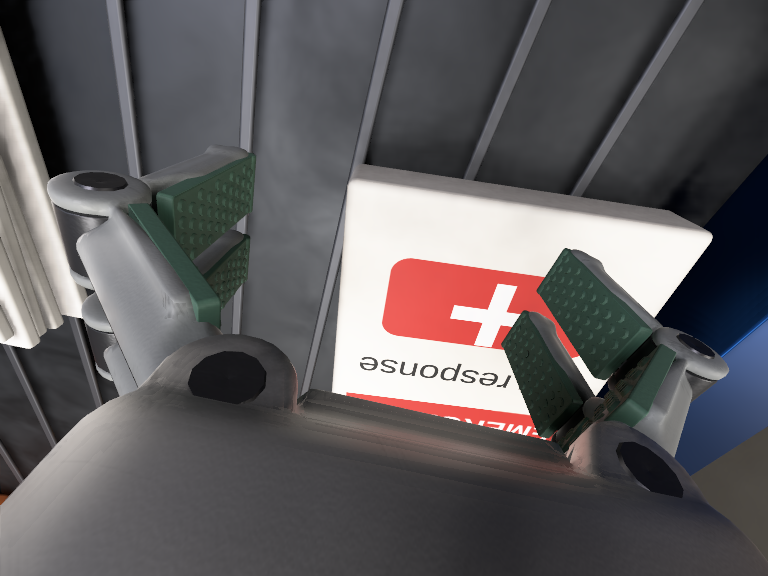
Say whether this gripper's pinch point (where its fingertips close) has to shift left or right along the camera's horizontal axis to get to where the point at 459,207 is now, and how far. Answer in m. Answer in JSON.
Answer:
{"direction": "right", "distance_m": 0.034}

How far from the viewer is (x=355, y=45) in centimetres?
17.6

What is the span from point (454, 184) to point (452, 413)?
178 millimetres

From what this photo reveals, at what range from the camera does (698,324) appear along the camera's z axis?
208mm

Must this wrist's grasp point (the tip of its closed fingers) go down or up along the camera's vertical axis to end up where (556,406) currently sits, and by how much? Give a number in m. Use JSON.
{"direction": "down", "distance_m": 0.047}

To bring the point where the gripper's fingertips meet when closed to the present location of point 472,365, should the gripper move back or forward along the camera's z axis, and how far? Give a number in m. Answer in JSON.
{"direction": "forward", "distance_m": 0.107}

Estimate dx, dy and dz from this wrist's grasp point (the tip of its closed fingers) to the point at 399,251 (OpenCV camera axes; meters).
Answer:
(0.004, -0.011, 0.060)

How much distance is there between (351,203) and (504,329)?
12.7cm

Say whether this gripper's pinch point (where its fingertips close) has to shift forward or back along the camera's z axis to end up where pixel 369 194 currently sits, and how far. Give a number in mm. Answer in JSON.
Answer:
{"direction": "forward", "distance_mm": 43}

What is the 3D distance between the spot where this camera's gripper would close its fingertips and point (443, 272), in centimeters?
7.3

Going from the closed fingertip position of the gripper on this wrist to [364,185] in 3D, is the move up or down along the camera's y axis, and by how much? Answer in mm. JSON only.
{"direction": "up", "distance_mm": 43}

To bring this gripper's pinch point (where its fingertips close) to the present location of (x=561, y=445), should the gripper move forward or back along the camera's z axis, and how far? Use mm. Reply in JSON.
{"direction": "back", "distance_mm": 40}

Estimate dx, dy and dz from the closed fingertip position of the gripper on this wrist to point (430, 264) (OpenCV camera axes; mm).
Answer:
(22, -4, 64)

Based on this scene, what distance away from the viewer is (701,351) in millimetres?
79

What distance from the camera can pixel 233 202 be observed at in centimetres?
10.0

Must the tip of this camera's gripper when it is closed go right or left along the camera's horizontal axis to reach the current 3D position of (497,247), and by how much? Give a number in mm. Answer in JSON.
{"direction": "right", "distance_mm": 58}

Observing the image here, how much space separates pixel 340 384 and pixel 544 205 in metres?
0.18

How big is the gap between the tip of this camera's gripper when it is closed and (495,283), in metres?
0.09

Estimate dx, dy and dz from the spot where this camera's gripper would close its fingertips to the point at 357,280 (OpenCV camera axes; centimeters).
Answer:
(-2.1, 0.5, 7.2)

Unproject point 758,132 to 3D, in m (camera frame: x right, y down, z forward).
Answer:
(0.215, -0.089, 0.190)
